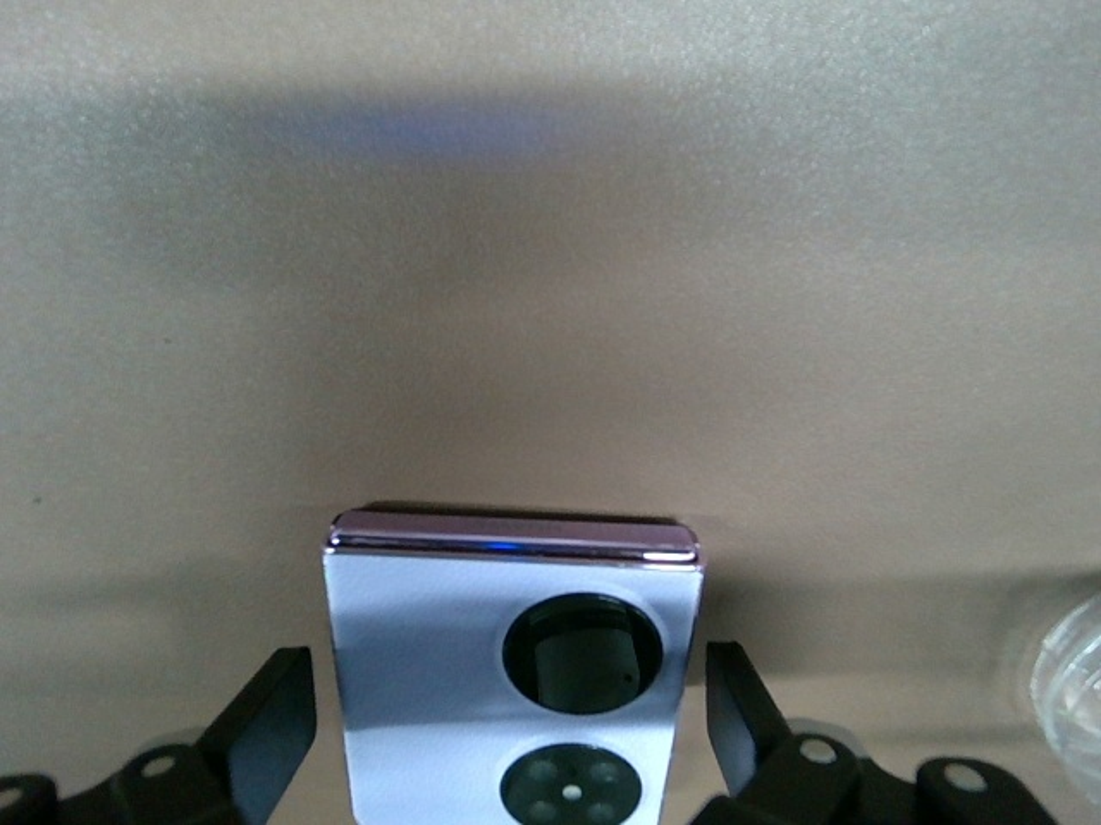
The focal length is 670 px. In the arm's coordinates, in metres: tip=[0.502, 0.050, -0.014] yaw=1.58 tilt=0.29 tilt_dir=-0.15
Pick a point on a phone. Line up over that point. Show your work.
Phone: at (510, 643)
Where the gripper would land: (510, 657)
Error right in the image ≈ 0.003 m
Error up in the image ≈ 0.027 m
Image right, in the arm's axes = (cos(yaw), sin(yaw)) = (cos(1.58), sin(1.58)) = (-0.009, 1.000)
Image up, in the arm's axes = (-sin(yaw), cos(yaw)) = (-1.000, -0.009)
Move = error right * image right + error up * image up = 0.003 * (-0.009, 1.000) + 0.027 * (-1.000, -0.009) = (-0.027, 0.003) m
Goal = tip + move = (0.502, 0.050) + (-0.027, 0.003) = (0.475, 0.053) m
Distance to move = sqrt((-0.027)^2 + 0.003^2) = 0.027 m
Lined up before the move (within 0.02 m)? 0.027 >= 0.02, so no
